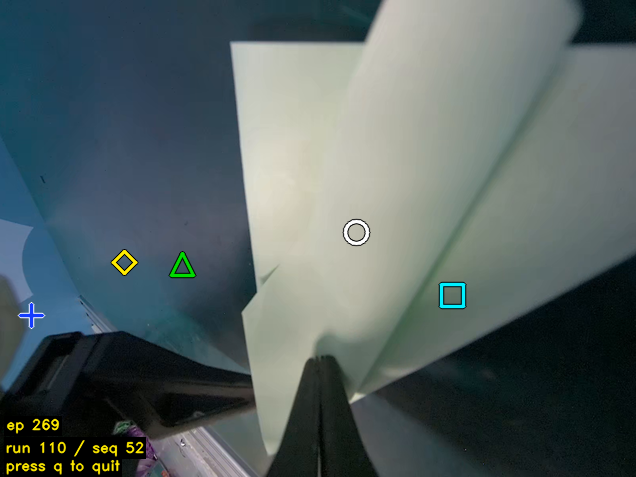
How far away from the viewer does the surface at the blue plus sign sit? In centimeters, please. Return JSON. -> {"value_cm": 53}
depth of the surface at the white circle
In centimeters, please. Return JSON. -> {"value_cm": 7}
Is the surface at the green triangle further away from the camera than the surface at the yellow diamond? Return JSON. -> {"value": false}
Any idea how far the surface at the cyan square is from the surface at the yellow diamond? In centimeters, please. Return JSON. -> {"value_cm": 26}
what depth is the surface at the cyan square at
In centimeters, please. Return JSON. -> {"value_cm": 6}
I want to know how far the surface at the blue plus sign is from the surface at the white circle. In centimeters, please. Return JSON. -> {"value_cm": 75}
